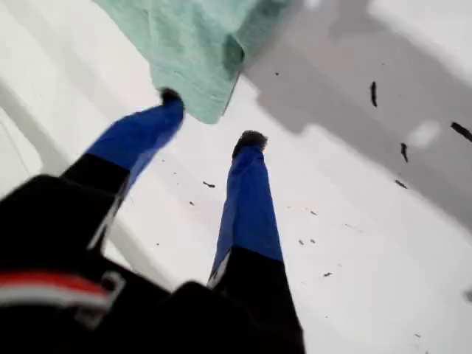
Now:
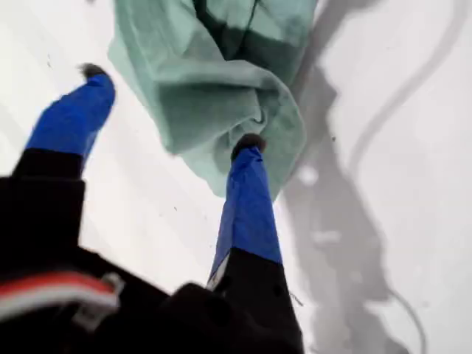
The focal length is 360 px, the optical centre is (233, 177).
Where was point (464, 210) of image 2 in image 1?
out of view
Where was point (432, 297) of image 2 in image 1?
out of view
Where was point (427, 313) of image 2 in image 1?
out of view
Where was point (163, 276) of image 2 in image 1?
[216, 171]
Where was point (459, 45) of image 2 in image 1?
out of view
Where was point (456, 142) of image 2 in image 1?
out of view
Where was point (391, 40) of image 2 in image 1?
out of view
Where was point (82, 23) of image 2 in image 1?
out of view
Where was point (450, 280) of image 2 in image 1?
out of view
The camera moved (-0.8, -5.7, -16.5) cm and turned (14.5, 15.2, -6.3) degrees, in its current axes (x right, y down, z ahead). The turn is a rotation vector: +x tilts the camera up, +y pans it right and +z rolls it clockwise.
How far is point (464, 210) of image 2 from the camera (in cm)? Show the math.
In image 1: out of view, so can't triangulate
Depth: about 27.7 cm
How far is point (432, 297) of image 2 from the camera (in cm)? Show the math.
In image 1: out of view, so can't triangulate
Depth: about 30.1 cm
